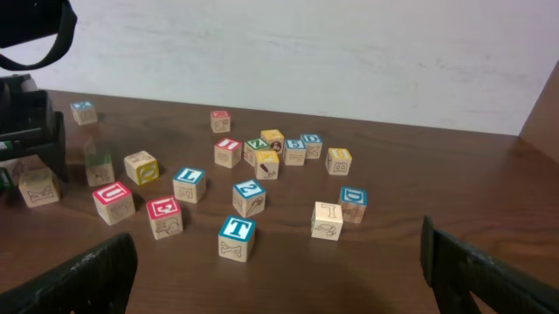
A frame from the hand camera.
The gripper tips — how far from the red-lettered block at (163, 208)? I need it in inches. Number only. -> 9.2
From the jaws, how far left or right is the cube at (236, 238)? I need it in inches. -> 1.6 to the left
Approach-axis distance from fingertips to the cube at (236, 238), please. I need it in inches. Number only. -> 5.6
